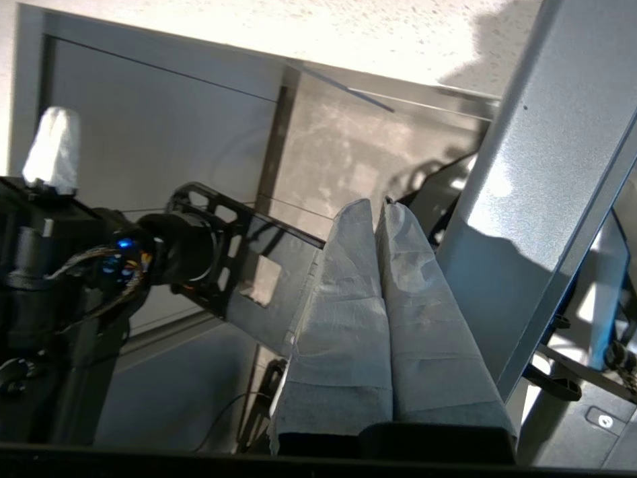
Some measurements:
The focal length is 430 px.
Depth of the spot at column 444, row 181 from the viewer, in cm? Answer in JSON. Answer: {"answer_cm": 85.7}
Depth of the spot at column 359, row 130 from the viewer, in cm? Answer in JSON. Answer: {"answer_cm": 114.9}
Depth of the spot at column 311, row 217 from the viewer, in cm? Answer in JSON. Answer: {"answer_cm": 127.3}
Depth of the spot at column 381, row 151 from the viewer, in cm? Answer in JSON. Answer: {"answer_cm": 112.9}
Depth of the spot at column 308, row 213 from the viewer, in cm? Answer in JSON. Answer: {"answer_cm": 127.5}
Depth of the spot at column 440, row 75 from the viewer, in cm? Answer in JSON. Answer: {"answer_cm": 37.6}
